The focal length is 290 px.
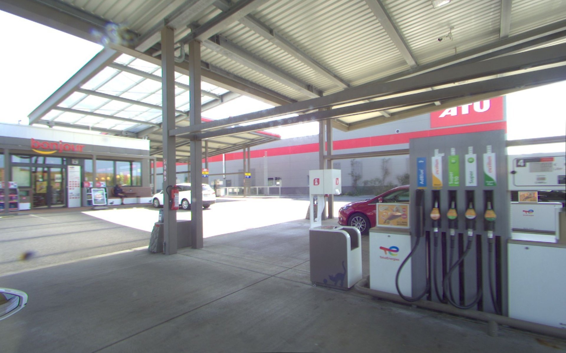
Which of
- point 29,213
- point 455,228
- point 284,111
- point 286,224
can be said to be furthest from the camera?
point 29,213

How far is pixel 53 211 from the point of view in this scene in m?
14.7

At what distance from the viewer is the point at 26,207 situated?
1492cm

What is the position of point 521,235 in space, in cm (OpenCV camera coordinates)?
(266, 57, 324)

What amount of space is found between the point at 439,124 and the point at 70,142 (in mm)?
29020

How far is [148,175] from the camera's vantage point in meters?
20.8

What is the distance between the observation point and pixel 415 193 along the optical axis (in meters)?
3.46

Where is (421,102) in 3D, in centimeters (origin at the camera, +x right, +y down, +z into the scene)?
(186, -104, 391)

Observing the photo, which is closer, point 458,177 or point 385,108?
point 458,177

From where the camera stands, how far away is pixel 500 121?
24.4m

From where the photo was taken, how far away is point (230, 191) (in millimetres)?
43365

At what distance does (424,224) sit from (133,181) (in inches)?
914

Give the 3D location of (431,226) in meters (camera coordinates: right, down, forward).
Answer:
(1.73, 0.50, 3.37)

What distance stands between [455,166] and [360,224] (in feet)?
17.3

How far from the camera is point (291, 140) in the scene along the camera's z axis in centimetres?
3678

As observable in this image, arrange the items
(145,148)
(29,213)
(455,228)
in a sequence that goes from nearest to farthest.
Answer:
(455,228) < (29,213) < (145,148)

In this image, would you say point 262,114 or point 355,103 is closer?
point 355,103

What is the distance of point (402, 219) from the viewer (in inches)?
150

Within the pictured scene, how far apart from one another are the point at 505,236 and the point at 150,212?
1542cm

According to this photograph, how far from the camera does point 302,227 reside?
10.1 meters

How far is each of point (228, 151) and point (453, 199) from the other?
33173mm

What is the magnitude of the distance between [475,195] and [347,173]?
29.6 m

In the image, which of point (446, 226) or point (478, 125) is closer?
point (446, 226)
